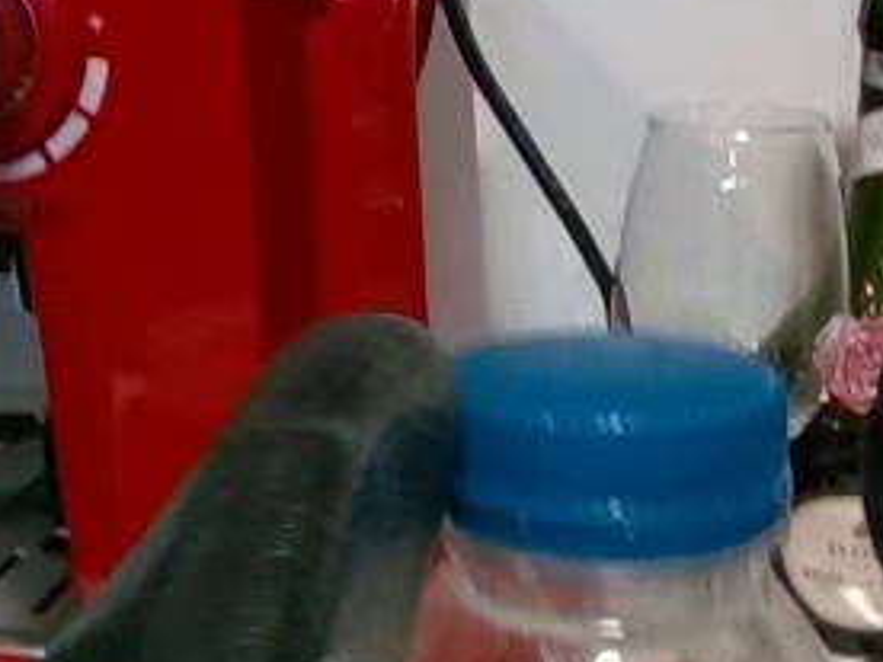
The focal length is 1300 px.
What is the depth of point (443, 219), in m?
0.42
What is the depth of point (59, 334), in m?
0.36
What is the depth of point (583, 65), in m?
0.55
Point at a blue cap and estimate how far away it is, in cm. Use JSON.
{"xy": [615, 449], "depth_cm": 9.6}
